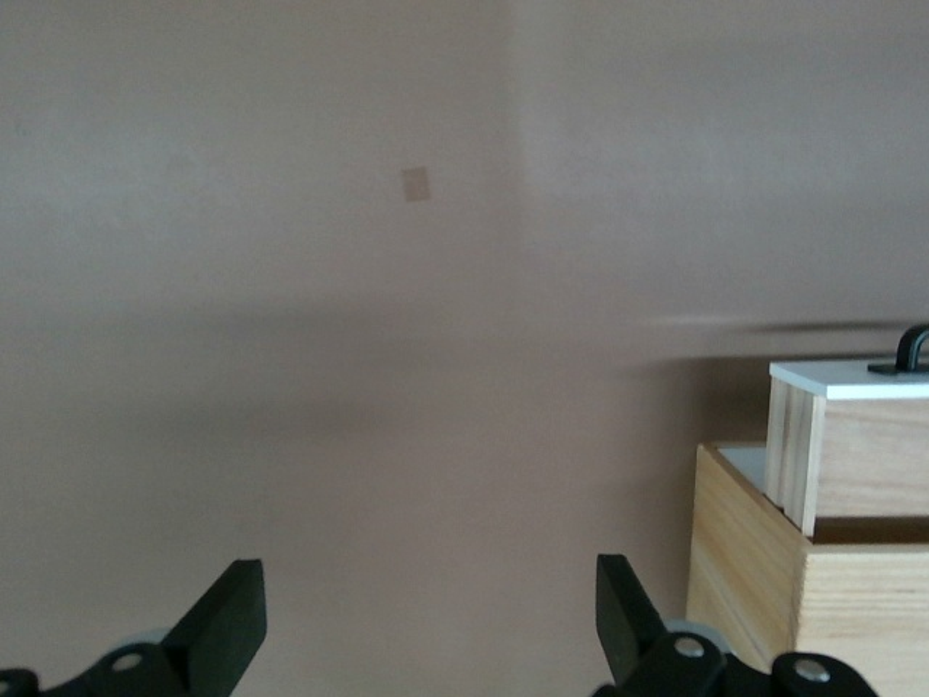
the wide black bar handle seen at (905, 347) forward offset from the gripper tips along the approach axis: 9in
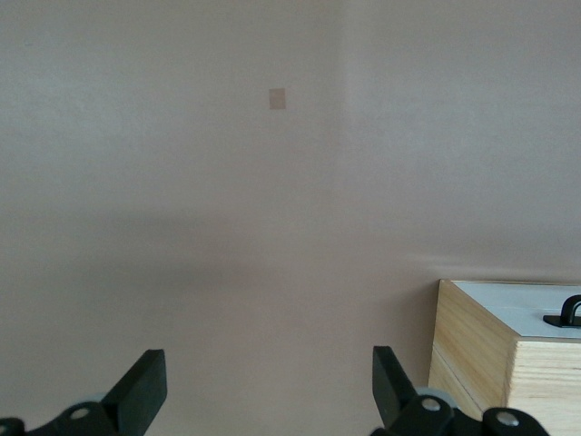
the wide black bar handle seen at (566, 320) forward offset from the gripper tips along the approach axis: 9in
